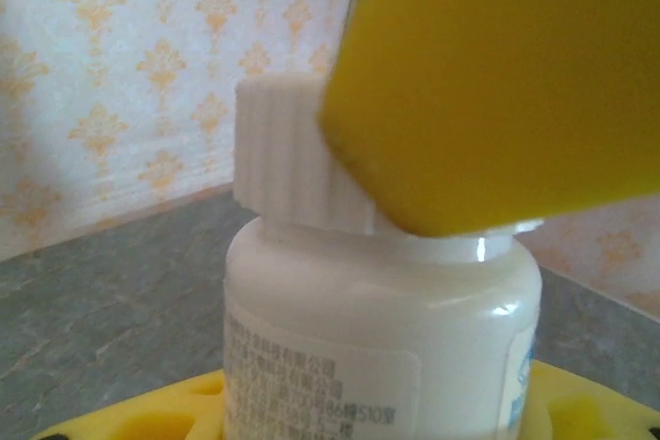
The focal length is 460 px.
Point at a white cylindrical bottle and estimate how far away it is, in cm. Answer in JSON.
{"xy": [379, 360], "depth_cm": 5.1}
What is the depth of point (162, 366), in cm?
34.1
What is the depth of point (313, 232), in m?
0.056
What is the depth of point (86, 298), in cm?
38.3
